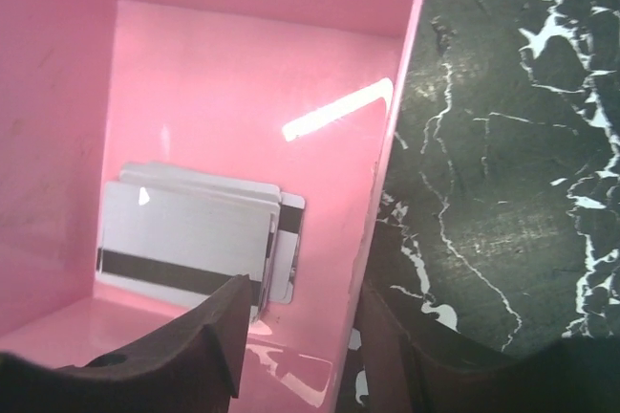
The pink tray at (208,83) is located 0.115 m from the end effector's fingertips.
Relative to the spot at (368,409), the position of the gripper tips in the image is higher.
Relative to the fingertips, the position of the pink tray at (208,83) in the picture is higher.
